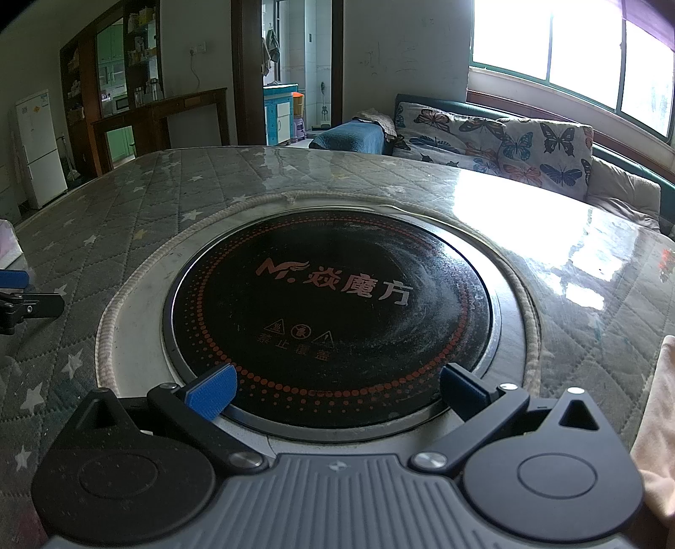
Input: Taking the point at (252, 374) as the reference, how far behind it is the point at (509, 207) in depth, in m?
Output: Around 0.179 meters.
Input: Determine the distance from the point at (102, 303) to the point at (202, 270). In m, please.
Output: Around 0.087 meters.
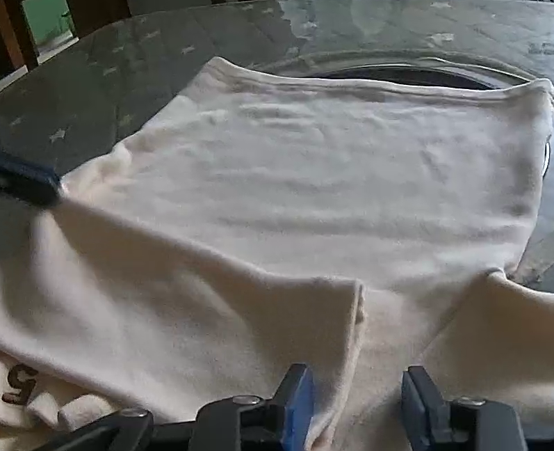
Input: Taking the point at (358, 257) as the reference, how far behind it is the point at (292, 13) in depth, in m?
Output: Around 0.362 meters.
Input: Determine the distance from the point at (163, 271) to the point at (292, 13). In m, please.
Output: Around 0.464 meters.
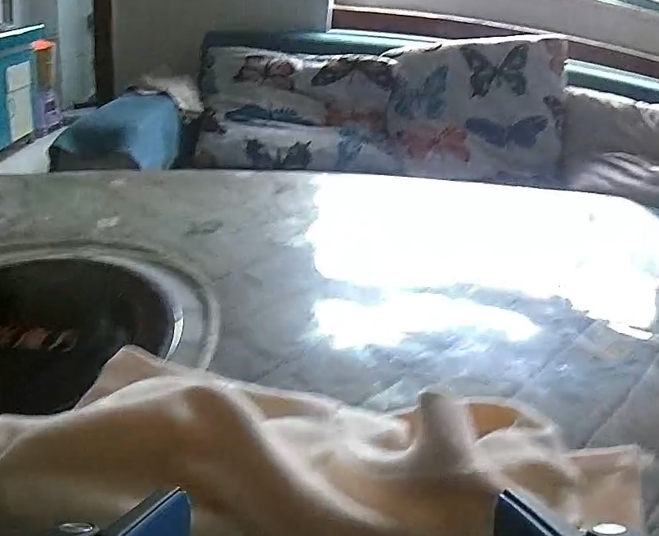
Input: Taking the point at (244, 493) as the reference, how far behind it is the point at (646, 51) in depth, in m?
Output: Around 2.187 meters.
Input: Determine the distance from the point at (150, 455) to the point at (317, 520). In m, please.
Output: Around 0.079 meters.
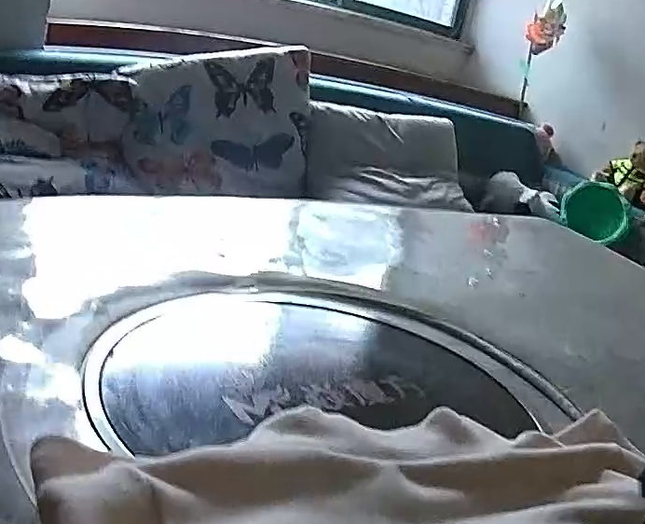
Input: Taking the point at (189, 282) as the reference, how far behind it is the point at (51, 217) in depth, in m?
Output: Around 0.075 meters.
Input: Determine the distance from the point at (226, 131) to the point at (240, 472). In m, please.
Output: Around 1.808 meters.
